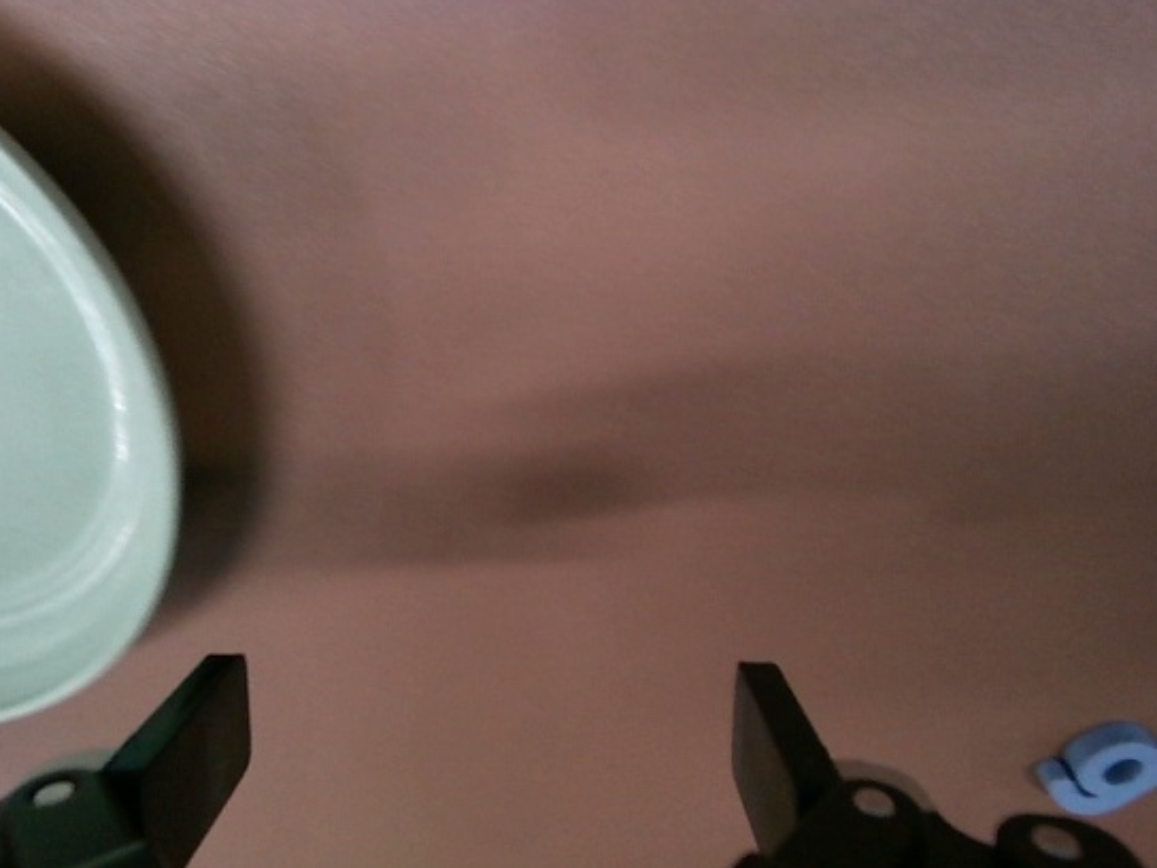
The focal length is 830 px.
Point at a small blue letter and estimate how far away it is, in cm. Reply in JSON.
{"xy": [1109, 769], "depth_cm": 24.9}
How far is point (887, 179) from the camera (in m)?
0.182
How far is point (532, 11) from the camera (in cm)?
17.1
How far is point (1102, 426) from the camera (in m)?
0.204
